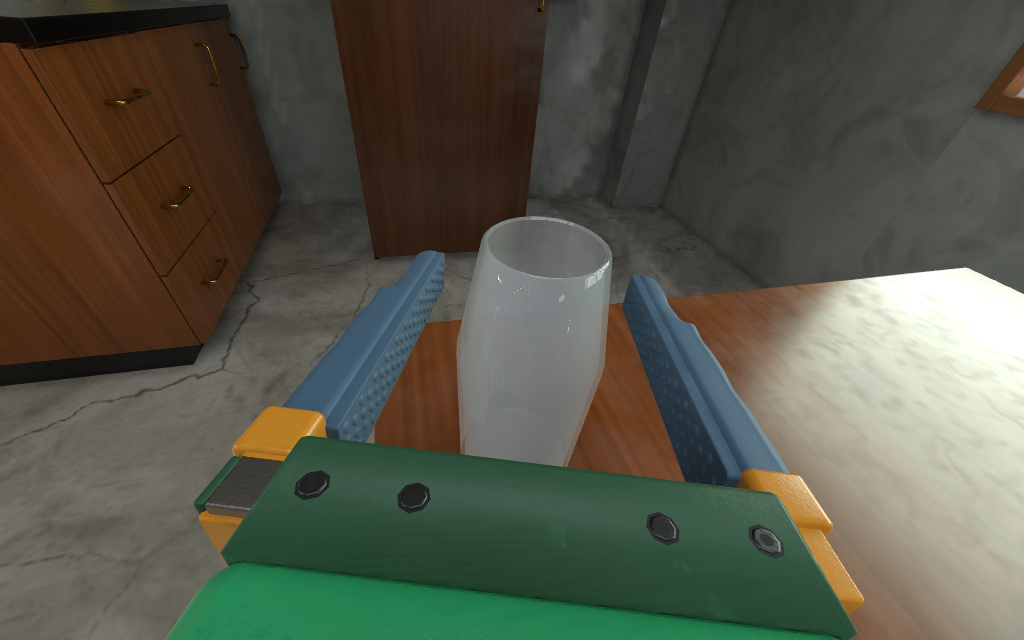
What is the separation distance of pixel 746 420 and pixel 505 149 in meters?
1.713

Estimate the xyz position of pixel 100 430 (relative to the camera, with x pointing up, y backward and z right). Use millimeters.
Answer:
(-305, -1035, -1137)

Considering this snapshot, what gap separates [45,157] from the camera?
32.04 inches

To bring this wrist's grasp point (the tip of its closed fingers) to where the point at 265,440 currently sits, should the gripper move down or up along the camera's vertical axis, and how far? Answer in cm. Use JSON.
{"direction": "down", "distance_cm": 4.0}

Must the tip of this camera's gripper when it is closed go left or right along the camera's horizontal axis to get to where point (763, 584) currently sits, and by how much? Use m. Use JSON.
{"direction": "right", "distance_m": 0.023}

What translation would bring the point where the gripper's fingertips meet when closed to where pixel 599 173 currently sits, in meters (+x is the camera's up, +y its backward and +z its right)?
(0.987, -2.401, 0.589)

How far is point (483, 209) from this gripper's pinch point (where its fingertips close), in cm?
168.9

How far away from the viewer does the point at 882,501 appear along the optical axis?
0.277 m

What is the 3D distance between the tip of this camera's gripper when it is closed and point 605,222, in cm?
234.9

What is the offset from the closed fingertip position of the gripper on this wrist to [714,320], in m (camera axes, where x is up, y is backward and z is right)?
(-0.018, -0.266, 0.224)

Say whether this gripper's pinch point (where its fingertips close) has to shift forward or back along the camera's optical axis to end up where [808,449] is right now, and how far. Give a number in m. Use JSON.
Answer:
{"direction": "forward", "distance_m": 0.140}

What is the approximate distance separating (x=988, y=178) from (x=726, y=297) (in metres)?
1.421

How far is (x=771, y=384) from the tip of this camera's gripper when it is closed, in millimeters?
318

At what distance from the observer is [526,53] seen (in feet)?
4.648

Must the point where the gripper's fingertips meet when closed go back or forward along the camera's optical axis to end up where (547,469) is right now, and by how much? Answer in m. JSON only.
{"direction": "back", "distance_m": 0.105}

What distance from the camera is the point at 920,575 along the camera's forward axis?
24.0 cm

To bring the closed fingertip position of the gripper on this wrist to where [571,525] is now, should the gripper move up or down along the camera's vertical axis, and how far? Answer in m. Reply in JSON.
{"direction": "down", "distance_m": 0.047}

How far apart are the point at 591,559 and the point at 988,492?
44.3 cm

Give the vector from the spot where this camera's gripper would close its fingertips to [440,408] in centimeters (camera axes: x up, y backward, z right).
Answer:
(-9.0, -14.1, -6.9)

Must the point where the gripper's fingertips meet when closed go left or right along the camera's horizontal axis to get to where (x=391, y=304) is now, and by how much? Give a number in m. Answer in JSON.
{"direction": "left", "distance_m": 0.049}
